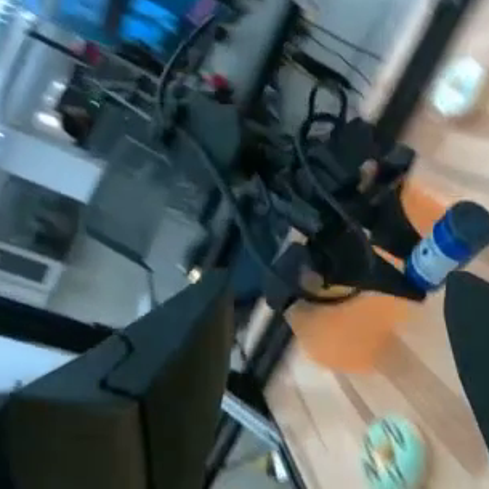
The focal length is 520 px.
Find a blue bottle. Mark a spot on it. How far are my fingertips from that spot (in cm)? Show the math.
Where the fingertips would meet: at (342, 292), depth: about 10.9 cm
Blue bottle: at (464, 233), depth: about 33.7 cm
Forward = object depth - fingertip depth = 33.7 - 10.9 = 22.8 cm
Right of the fingertips: about 10.1 cm
Down from the fingertips: about 0.0 cm
Distance = sqrt(forward^2 + right^2 + down^2) = sqrt(22.8^2 + 10.1^2 + 0.0^2) = 24.9 cm
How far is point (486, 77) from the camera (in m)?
0.674
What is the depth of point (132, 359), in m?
0.068
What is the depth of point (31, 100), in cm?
424.4
